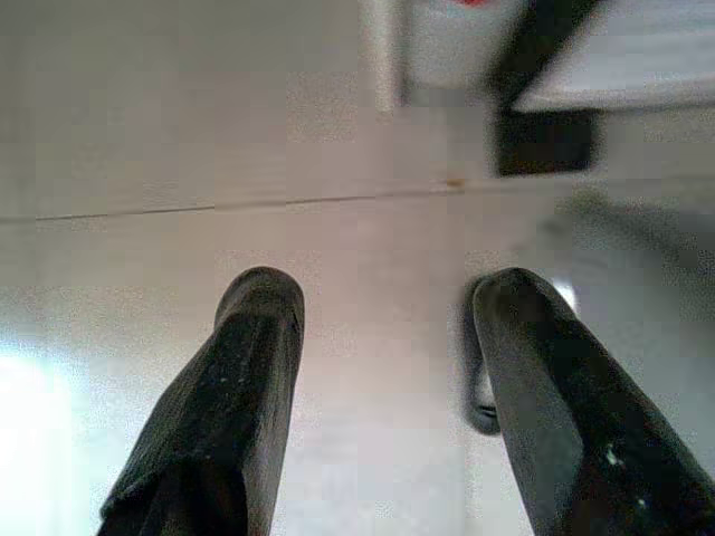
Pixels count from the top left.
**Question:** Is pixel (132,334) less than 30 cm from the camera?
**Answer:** no

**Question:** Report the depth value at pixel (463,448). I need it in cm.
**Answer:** 59.1 cm

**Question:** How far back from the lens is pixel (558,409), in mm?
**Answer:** 65 mm

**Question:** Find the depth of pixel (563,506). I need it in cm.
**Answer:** 6.5 cm

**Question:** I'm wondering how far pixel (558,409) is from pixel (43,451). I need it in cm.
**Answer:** 78.1 cm

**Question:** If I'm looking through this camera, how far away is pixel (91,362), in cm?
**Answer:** 62.0 cm

